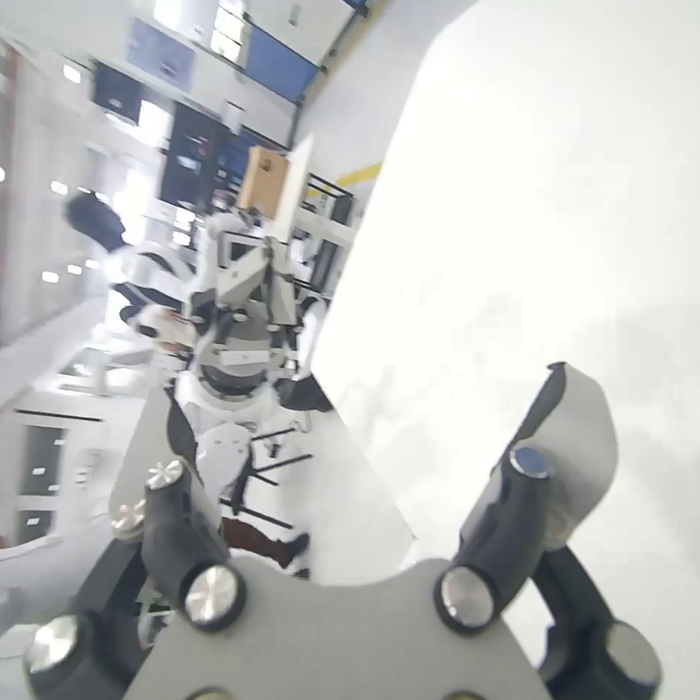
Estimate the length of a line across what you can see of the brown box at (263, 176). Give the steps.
Actual span ≈ 29.3 cm
Edges: (256, 209), (270, 151)
Span in the image = √((270 - 256)² + (209 - 151)²) = 60 px
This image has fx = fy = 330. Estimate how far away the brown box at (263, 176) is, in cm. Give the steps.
Depth = focal length · actual span / span in the image = 330 · 29.3 / 60 = 161.2 cm
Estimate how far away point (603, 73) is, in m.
0.253
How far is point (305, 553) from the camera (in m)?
2.206
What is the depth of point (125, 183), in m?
4.355
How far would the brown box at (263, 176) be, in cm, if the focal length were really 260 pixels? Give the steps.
Depth = focal length · actual span / span in the image = 260 · 29.3 / 60 = 127.0 cm
